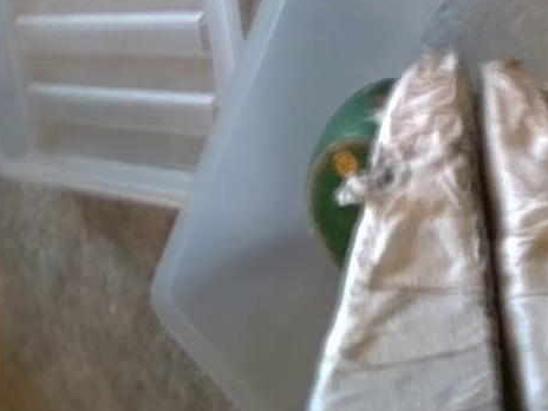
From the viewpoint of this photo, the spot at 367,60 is 26.2cm away.
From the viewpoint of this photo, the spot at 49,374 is 50.6cm away.
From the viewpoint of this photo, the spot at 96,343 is 45.5cm away.
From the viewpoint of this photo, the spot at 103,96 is 38.1cm away.
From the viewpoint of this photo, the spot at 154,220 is 38.5cm away.
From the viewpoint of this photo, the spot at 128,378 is 44.4cm away.
